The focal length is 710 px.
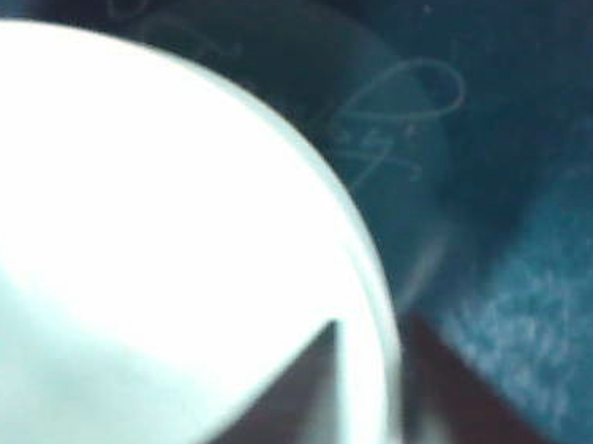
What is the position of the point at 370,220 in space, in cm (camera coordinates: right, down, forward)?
(1.7, 0.0, 16.5)

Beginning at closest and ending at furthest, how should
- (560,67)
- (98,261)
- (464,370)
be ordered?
(464,370) → (560,67) → (98,261)

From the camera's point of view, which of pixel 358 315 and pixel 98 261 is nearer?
pixel 358 315

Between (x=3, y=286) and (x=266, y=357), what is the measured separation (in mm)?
60

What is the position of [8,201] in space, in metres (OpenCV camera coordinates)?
(-0.060, -0.005, 0.159)

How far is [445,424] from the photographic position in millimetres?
86

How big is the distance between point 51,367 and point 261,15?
3.55 inches

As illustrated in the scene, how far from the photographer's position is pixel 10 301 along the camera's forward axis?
16.6cm

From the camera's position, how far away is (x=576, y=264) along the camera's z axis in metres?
0.16

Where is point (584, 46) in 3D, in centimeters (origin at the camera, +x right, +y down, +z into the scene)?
(5.9, -3.6, 14.1)

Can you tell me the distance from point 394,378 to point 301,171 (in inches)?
1.38

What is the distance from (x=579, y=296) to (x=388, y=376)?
0.222ft

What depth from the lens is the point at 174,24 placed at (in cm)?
16.1

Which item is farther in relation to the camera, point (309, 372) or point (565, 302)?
point (565, 302)

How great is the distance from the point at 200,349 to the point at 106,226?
3.4 cm

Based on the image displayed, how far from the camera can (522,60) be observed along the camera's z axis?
0.14 meters

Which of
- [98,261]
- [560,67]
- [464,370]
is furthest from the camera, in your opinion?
[98,261]

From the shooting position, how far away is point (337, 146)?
0.16 meters

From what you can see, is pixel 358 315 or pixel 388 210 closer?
pixel 358 315

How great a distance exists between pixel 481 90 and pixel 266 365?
0.245 ft

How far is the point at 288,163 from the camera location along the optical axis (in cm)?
11.1

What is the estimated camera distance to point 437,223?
16.1 cm

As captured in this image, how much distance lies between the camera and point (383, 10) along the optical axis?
0.15 m
